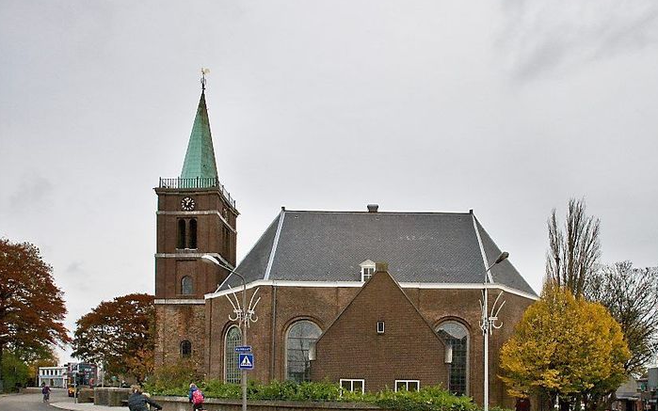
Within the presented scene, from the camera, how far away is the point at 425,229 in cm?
5501

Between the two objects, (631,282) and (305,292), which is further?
(631,282)

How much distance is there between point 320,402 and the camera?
35.8 m

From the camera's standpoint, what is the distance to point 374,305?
4582cm

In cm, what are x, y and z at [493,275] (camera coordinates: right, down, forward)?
(1026, 436, 5169)

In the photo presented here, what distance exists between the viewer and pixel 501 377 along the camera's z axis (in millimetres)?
45821

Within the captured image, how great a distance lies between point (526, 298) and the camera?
53.8 metres

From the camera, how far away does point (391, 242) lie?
54.2 metres

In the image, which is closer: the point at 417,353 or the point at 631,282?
the point at 417,353

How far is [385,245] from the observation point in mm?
53952

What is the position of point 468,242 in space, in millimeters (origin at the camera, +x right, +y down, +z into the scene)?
(9052, 2401, 53904)

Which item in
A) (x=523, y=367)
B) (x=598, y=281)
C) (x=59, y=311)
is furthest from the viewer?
(x=59, y=311)

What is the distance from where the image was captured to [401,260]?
2091 inches

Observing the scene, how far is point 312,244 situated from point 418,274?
715 cm

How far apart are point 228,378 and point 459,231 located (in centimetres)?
1751

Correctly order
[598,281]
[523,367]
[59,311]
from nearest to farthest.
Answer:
[523,367] < [598,281] < [59,311]

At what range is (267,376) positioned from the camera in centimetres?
5002

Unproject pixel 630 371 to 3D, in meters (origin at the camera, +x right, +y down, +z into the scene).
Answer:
(22.21, 12.32, 60.85)

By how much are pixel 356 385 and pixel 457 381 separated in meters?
7.16

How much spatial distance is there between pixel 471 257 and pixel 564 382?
459 inches

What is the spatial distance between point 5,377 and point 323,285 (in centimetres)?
4273

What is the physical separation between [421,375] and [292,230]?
47.4 ft

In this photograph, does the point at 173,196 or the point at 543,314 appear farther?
the point at 173,196
